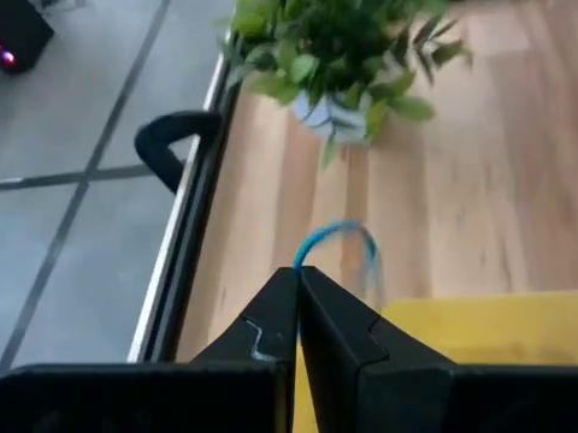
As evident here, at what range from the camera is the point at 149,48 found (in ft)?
8.18

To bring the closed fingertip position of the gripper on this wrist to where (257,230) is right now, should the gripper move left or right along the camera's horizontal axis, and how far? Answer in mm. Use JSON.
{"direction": "left", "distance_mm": 32}

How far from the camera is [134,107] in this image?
2.20 m

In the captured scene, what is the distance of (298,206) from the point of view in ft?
1.08

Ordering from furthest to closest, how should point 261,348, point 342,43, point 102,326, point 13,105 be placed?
point 13,105, point 102,326, point 342,43, point 261,348

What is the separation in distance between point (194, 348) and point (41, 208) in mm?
2119

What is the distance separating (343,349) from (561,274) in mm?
237

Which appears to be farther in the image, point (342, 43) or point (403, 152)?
point (403, 152)

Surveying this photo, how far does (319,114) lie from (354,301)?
21.8cm

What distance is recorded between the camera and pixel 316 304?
8.3 centimetres

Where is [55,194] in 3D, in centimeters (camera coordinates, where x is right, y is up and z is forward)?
(-125.3, 12.0, 202.2)

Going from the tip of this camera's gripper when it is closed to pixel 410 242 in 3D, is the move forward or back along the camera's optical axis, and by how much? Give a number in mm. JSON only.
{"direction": "forward", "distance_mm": 174}

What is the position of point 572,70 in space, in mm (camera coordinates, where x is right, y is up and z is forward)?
(221, 114, 315)

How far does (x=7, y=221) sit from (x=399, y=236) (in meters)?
2.39

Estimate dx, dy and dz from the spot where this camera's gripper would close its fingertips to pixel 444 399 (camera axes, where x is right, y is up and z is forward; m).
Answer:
(0.011, 0.002, -0.071)

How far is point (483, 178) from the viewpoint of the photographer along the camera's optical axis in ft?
0.96

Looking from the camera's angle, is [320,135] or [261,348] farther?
[320,135]

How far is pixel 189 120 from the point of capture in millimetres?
380

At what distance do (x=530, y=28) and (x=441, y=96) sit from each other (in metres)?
0.10

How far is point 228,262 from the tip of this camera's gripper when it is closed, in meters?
0.22

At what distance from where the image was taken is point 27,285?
1743 mm

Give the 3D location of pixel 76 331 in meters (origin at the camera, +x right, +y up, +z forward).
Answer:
(-0.857, -0.463, 1.515)

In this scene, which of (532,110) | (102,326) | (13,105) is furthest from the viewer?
(13,105)

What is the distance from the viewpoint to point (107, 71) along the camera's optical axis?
251.9 centimetres

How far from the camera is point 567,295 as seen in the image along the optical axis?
236mm

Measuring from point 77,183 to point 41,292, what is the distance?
0.61 meters

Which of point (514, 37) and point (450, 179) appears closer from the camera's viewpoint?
point (450, 179)
